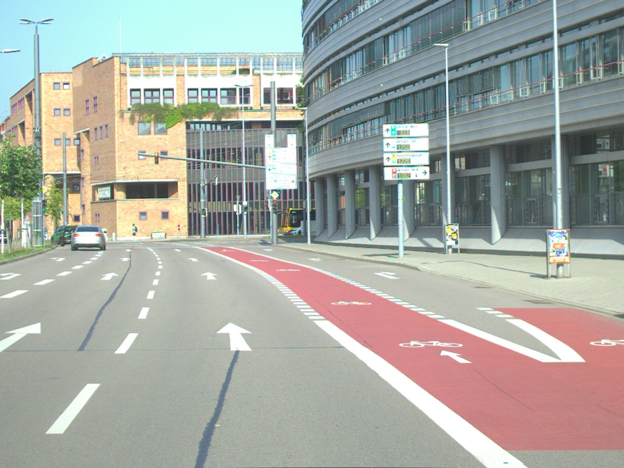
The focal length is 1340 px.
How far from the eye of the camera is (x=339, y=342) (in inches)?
685

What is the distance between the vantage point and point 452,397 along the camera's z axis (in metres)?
11.9

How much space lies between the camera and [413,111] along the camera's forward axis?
63.7 m

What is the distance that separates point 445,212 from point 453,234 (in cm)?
257

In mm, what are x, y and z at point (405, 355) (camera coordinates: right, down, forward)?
(1090, 1409, 15548)

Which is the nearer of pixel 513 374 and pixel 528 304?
pixel 513 374

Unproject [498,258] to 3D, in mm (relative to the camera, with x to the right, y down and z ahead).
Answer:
(6363, 840, 45529)

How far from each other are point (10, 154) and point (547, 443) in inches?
2217

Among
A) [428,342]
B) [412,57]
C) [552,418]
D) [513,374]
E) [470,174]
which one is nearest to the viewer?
[552,418]

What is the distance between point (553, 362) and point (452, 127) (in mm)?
38832

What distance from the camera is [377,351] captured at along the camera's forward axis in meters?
16.1

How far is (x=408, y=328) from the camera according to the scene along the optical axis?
64.6ft

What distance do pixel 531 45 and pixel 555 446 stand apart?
41452 millimetres

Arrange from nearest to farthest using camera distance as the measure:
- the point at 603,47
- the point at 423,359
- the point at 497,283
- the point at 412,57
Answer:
the point at 423,359, the point at 497,283, the point at 603,47, the point at 412,57

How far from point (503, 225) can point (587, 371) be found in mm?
39453

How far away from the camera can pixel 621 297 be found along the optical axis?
1048 inches

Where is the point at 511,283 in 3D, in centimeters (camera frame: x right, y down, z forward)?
(494, 121, 3292)

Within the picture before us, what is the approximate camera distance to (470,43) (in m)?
55.2

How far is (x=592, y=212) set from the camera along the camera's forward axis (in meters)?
47.4

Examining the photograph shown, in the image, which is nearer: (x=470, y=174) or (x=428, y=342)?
(x=428, y=342)

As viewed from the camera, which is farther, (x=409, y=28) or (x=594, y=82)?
(x=409, y=28)

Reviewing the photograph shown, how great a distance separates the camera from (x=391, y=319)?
70.7 ft

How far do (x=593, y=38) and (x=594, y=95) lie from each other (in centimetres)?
198
